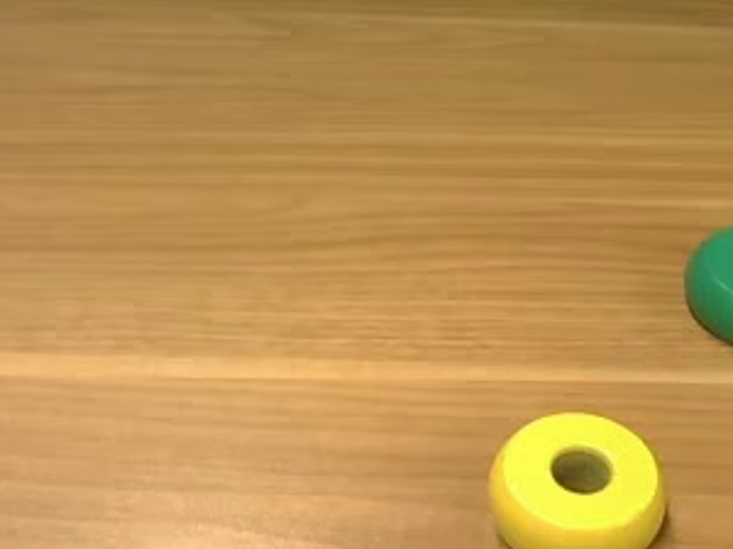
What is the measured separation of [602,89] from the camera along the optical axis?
0.473 m

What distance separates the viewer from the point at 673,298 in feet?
1.110

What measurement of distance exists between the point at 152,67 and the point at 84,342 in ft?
0.667

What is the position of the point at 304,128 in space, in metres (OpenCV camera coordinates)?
(-0.026, -0.064, 0.443)

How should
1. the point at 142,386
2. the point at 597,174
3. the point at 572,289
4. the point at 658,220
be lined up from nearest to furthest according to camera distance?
the point at 142,386 → the point at 572,289 → the point at 658,220 → the point at 597,174

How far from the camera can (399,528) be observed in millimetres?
261

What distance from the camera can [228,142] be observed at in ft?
1.421

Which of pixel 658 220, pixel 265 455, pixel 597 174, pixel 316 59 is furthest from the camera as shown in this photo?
pixel 316 59

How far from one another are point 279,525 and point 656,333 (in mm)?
146

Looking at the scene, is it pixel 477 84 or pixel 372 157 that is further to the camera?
pixel 477 84

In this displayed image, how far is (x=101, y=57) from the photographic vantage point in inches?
19.76

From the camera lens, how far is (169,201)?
39.6cm

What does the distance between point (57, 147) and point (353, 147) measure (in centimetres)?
12.2

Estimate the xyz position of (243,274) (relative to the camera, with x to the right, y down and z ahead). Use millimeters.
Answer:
(-43, 1, 357)

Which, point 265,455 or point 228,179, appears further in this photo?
point 228,179

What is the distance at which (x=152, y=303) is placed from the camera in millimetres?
345

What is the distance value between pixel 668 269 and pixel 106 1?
35.3 cm

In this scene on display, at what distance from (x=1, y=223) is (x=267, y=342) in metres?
0.126

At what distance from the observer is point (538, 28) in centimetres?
53.0

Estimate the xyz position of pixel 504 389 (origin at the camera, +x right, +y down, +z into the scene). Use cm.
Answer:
(4.4, 3.7, 30.4)

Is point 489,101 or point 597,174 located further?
point 489,101

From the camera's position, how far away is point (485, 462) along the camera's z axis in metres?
0.279

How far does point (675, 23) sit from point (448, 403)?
33.7 centimetres
